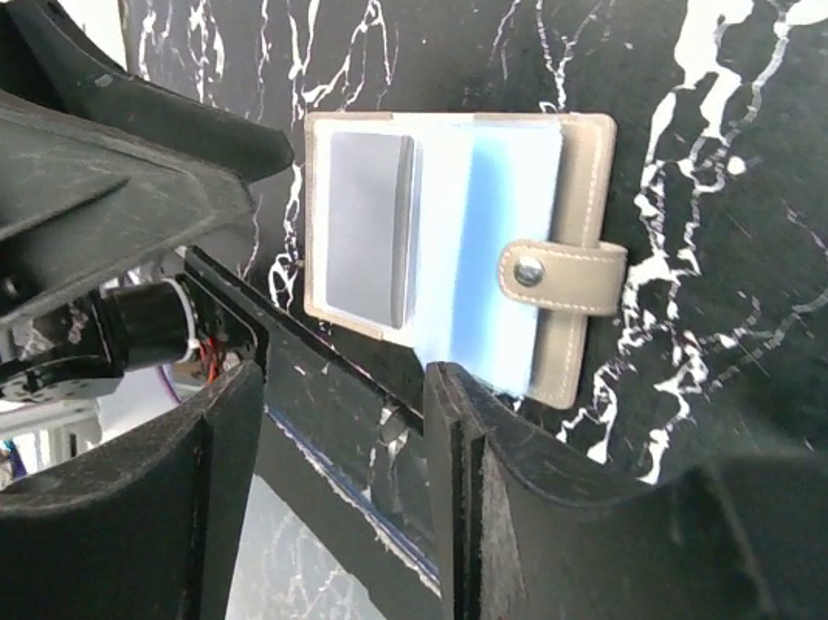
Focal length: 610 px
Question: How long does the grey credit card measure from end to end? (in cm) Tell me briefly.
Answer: Somewhere around 8.4 centimeters.

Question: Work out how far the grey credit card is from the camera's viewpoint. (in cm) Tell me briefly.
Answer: Maybe 26.6 centimeters.

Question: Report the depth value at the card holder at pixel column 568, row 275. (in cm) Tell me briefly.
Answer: About 19.1 centimeters.

